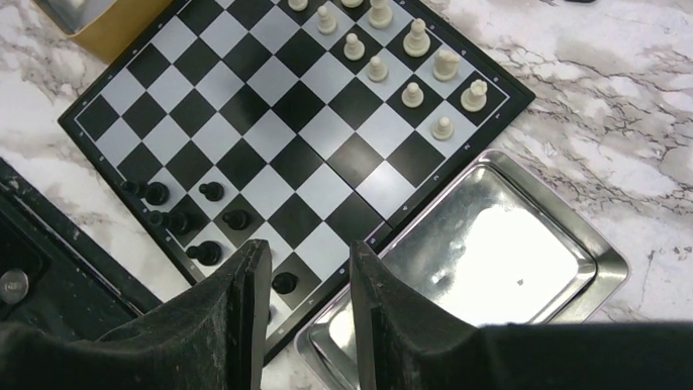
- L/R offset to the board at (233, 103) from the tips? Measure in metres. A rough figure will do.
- left: 0.07 m
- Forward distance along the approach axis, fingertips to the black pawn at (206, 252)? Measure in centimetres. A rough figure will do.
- 10 cm
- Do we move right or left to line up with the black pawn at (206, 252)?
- left
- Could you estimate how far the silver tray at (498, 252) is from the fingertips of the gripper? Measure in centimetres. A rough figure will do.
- 21 cm
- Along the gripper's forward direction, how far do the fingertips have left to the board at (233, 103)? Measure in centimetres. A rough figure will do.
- 20 cm
